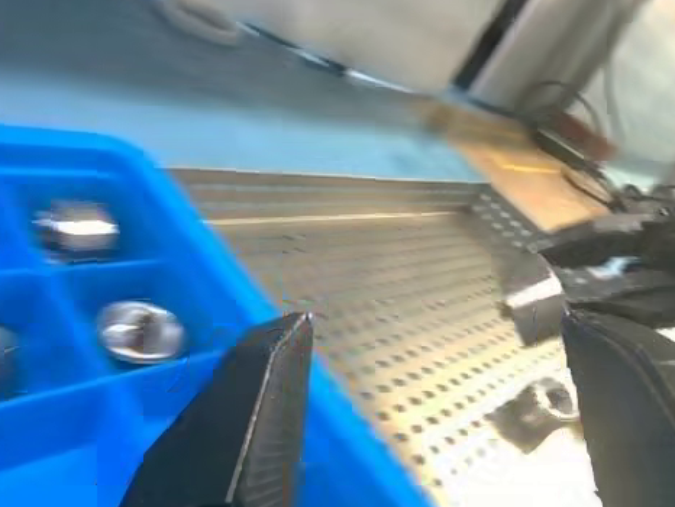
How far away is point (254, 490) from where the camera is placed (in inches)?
2.58

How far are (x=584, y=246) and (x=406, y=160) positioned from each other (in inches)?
16.70

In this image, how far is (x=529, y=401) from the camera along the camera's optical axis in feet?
1.15

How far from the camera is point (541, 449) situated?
33.2 centimetres

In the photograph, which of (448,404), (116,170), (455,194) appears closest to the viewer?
(116,170)

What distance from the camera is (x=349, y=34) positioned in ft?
2.55

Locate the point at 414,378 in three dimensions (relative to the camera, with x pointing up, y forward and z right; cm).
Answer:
(-7.6, 34.0, 4.7)

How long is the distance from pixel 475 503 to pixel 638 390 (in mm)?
233

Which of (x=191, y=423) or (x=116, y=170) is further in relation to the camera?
(x=116, y=170)

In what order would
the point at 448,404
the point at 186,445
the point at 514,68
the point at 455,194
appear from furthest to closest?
the point at 514,68, the point at 455,194, the point at 448,404, the point at 186,445

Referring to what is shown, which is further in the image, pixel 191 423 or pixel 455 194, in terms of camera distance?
pixel 455 194

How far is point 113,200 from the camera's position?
0.876 ft

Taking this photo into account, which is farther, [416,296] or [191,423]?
[416,296]

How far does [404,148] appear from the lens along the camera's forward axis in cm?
67.1

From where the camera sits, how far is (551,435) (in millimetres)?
346

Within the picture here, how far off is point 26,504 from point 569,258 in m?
0.21

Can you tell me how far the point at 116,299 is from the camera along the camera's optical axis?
0.792 ft

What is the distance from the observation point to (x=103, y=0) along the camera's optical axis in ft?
1.86

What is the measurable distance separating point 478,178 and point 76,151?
0.56m

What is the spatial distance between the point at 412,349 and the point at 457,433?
0.06 metres

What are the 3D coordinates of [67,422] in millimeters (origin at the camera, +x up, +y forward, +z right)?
(-55, 187, -87)

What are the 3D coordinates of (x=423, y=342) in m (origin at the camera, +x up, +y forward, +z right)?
(-0.059, 0.370, 0.057)

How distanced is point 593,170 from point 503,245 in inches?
22.89
